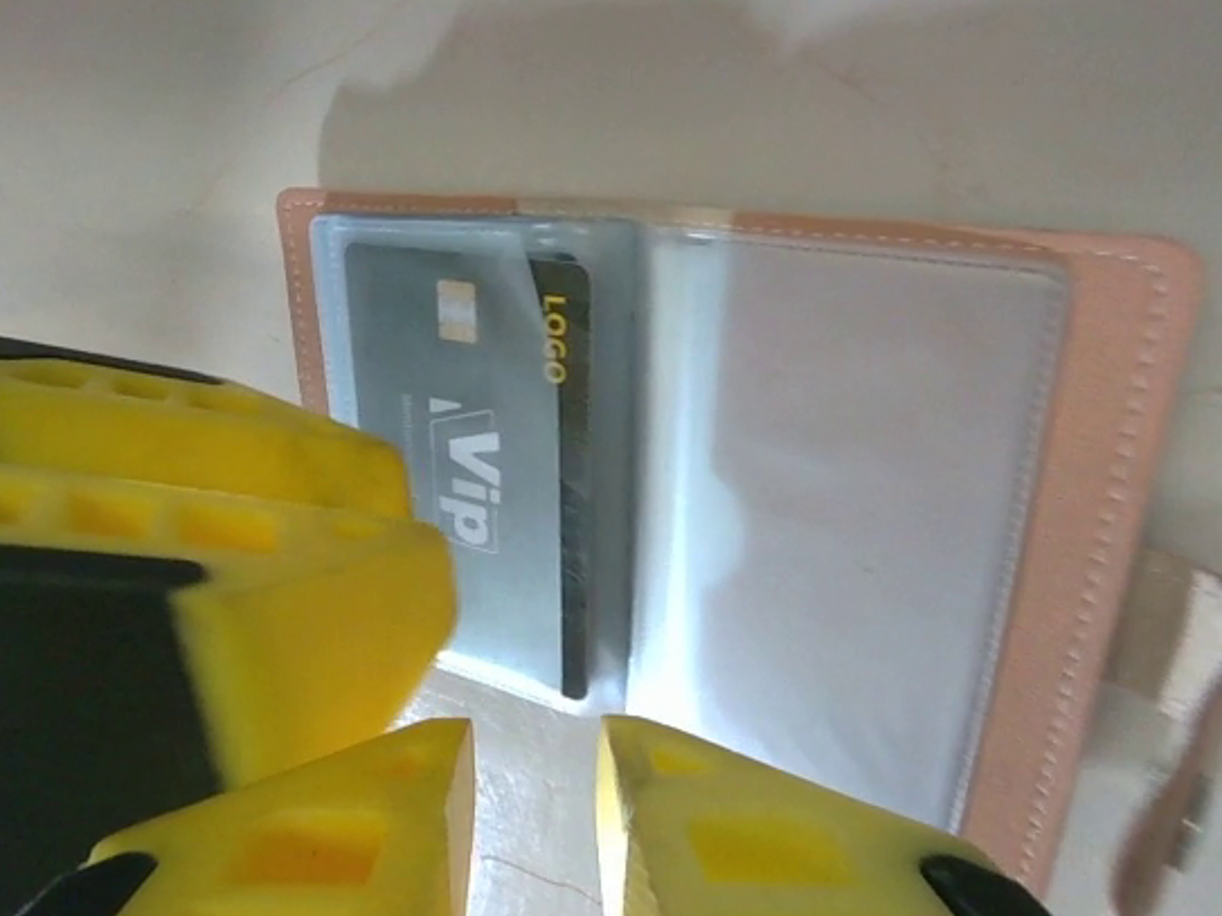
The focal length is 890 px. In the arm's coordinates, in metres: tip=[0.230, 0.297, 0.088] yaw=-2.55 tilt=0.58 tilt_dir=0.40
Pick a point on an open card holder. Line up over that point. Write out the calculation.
Open card holder: at (865, 516)
Spot straight below the gripper: (755, 530)
Error right in the picture ≈ 0.016 m
Error up in the picture ≈ 0.004 m
Picture right, in the arm's axes = (cos(yaw), sin(yaw)) = (cos(-2.55), sin(-2.55)) = (-0.830, -0.558)
Picture up, in the arm's axes = (-sin(yaw), cos(yaw)) = (0.558, -0.830)
Move = error right · picture right + error up · picture up = 0.016 · (-0.830, -0.558) + 0.004 · (0.558, -0.830) = (-0.011, -0.012) m
Goal = tip + move = (0.230, 0.297) + (-0.011, -0.012) = (0.219, 0.285) m
Length of the move = √((-0.011)² + (-0.012)²) = 0.016 m
Lined up before moving (within 0.02 m)? 0.016 < 0.02, so yes
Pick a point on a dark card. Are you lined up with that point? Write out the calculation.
Dark card: at (460, 469)
Spot straight below the gripper: (755, 530)
Error right in the picture ≈ -0.056 m
Error up in the picture ≈ 0.000 m
Picture right, in the arm's axes = (cos(yaw), sin(yaw)) = (cos(-2.55), sin(-2.55)) = (-0.830, -0.558)
Picture up, in the arm's axes = (-sin(yaw), cos(yaw)) = (0.558, -0.830)
Move = error right · picture right + error up · picture up = -0.056 · (-0.830, -0.558) + 0.000 · (0.558, -0.830) = (0.046, 0.031) m
Goal = tip + move = (0.230, 0.297) + (0.046, 0.031) = (0.276, 0.328) m
Length of the move = √(0.046² + 0.031²) = 0.055 m
Lined up (within 0.02 m)? 0.055 ≥ 0.02, so no
